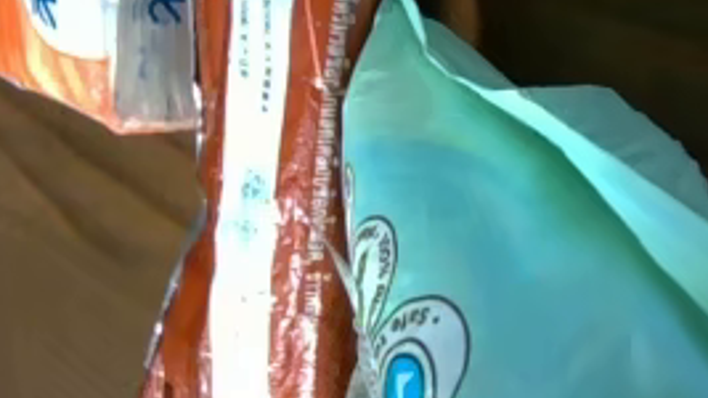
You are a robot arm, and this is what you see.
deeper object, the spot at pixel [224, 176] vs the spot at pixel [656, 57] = The spot at pixel [224, 176]
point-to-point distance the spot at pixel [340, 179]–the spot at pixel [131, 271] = 104 mm
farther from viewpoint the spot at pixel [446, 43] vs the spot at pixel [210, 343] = The spot at pixel [210, 343]
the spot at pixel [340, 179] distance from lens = 106 mm
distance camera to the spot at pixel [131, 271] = 199 mm
